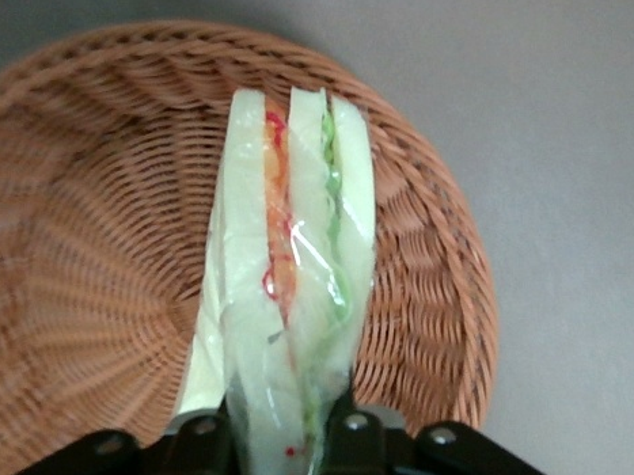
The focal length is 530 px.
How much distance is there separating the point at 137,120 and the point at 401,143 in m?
0.14

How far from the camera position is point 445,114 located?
280mm

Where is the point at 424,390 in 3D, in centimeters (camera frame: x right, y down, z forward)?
(5.8, 8.2, 28.3)

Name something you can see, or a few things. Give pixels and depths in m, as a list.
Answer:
- wrapped triangle sandwich (285, 314): 0.131 m
- round brown wicker basket (52, 285): 0.304 m

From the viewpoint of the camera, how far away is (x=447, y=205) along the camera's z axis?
0.24 m

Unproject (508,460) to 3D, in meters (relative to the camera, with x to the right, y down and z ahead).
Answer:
(0.038, 0.044, 0.102)

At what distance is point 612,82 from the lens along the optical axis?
26.7 cm

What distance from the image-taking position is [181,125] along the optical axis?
0.918 feet

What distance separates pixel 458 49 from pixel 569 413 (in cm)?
22.2

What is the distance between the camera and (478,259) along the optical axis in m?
0.24

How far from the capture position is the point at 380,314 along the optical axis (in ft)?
0.96

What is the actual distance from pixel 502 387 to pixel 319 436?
0.721ft

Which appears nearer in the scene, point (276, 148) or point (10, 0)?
point (276, 148)

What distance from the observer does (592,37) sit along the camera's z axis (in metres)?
0.26

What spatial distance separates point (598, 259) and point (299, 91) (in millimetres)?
219

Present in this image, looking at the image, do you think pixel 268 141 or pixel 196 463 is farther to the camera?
pixel 268 141

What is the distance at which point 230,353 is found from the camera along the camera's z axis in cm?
12.9

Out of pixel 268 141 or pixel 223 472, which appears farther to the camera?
pixel 268 141
